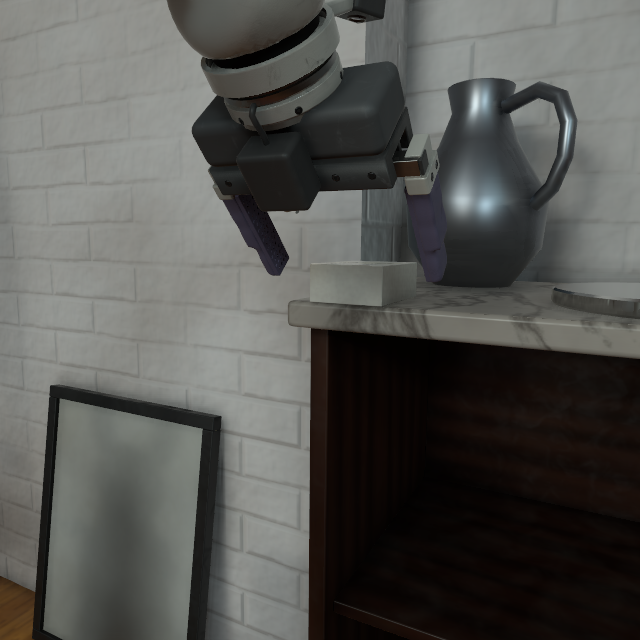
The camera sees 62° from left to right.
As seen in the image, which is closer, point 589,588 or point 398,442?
point 589,588

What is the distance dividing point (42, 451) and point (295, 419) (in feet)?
2.066

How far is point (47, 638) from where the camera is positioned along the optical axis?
101.6 centimetres

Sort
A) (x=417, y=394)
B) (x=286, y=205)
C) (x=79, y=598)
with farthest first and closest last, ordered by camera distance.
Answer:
(x=79, y=598), (x=417, y=394), (x=286, y=205)

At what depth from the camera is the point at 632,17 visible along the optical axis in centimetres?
69.1

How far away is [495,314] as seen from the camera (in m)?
0.414

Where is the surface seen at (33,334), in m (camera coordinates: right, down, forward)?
(-0.579, 0.029, 1.068)

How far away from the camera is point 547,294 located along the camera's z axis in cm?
58.1

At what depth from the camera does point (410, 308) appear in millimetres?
445

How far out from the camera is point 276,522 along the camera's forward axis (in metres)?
0.847

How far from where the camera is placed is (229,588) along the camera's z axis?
911 millimetres

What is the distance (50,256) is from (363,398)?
729 millimetres

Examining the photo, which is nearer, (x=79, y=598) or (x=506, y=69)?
(x=506, y=69)

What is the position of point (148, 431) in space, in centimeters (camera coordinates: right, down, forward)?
(-29.9, 19.5, 92.3)

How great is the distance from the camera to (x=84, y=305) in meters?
0.988

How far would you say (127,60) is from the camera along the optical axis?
2.846 ft

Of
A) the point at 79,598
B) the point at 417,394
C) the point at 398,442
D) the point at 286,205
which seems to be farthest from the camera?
the point at 79,598

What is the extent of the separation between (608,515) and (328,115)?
29.67 inches

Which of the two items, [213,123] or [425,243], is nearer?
[213,123]

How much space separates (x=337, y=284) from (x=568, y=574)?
1.505 feet

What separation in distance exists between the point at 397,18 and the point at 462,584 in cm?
76.8

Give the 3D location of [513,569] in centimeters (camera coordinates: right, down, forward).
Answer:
(23.1, 29.8, 63.2)

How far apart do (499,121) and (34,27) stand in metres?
0.849
